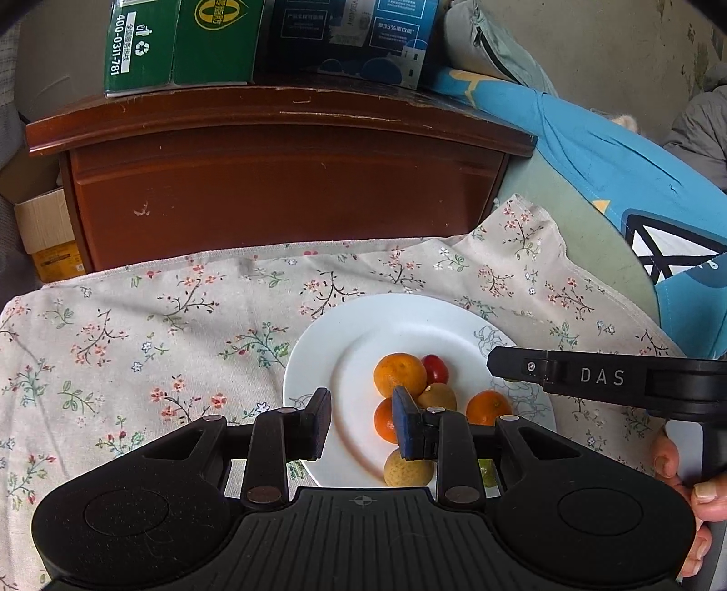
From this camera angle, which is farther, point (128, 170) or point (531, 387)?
point (531, 387)

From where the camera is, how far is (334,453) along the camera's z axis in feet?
0.604

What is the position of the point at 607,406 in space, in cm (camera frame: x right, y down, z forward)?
(23.6, 9.0, 25.9)

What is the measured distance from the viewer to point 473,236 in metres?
0.394

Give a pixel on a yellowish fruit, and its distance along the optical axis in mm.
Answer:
(402, 471), 170 mm

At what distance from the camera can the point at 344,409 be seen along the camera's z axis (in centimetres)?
21.3

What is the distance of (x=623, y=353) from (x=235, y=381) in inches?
13.77

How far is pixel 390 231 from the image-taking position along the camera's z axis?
356 millimetres

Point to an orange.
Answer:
(385, 421)

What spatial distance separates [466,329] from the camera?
28.6cm

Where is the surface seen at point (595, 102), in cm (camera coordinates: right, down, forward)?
(72.1, -66.1, 72.5)

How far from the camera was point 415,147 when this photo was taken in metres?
0.288

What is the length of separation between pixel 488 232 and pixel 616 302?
6.68 inches

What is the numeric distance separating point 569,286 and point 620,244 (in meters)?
0.071

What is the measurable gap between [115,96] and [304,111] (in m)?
0.145

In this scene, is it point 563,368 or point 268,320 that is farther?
point 268,320

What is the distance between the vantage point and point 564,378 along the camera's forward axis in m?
0.127

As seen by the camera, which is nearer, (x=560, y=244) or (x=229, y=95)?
(x=229, y=95)

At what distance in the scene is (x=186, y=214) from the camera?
0.249 m
